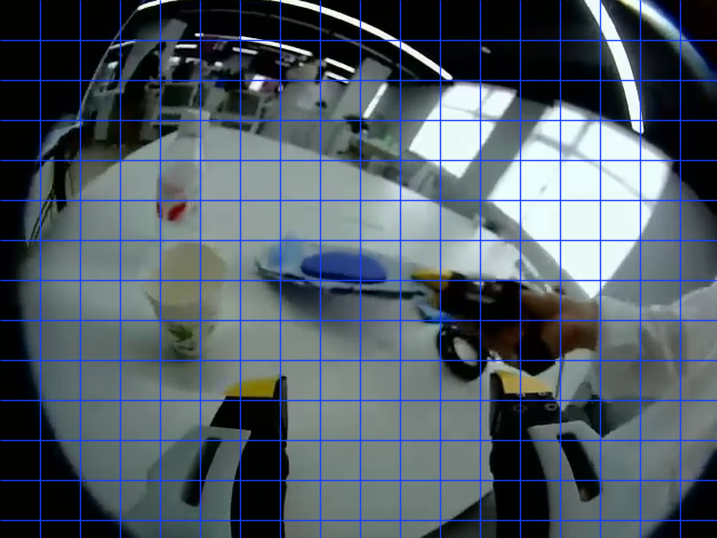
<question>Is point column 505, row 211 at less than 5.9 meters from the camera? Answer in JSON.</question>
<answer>{"value": true}</answer>
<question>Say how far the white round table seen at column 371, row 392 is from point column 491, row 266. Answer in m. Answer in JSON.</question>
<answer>{"value_m": 0.795}</answer>
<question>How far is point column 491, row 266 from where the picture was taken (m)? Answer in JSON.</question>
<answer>{"value_m": 0.874}</answer>
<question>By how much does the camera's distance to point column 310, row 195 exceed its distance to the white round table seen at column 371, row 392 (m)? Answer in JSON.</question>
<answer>{"value_m": 0.304}</answer>
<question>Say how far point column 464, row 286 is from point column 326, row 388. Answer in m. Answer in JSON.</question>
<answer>{"value_m": 0.185}</answer>
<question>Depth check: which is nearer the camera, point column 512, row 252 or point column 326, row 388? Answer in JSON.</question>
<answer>{"value": "point column 326, row 388"}</answer>
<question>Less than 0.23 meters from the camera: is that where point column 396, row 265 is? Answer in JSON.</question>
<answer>{"value": false}</answer>
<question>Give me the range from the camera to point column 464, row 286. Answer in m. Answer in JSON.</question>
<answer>{"value_m": 0.261}</answer>
